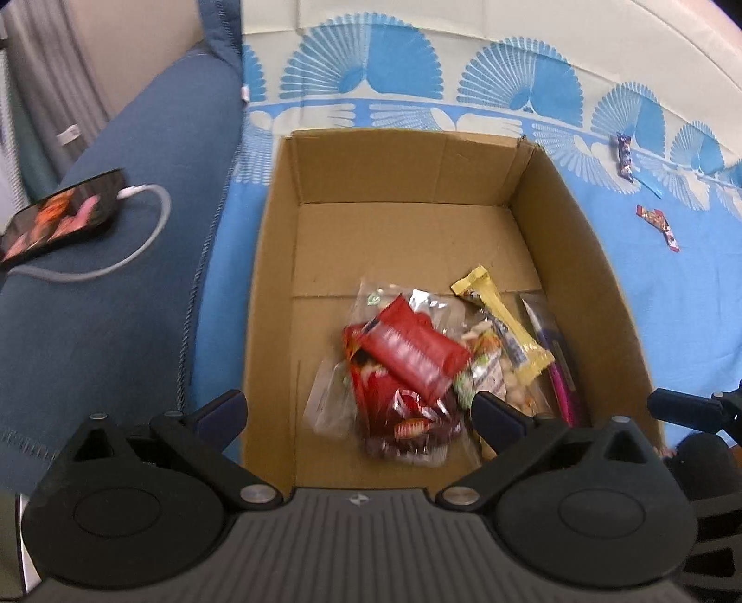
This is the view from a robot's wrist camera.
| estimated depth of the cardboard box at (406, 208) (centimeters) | 39.7 |
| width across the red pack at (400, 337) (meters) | 0.050 |
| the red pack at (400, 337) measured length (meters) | 0.079 |
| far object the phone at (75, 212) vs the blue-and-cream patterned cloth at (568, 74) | blue-and-cream patterned cloth |
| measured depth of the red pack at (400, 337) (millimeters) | 271 |
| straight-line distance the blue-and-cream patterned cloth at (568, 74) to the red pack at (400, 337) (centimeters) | 61.7 |
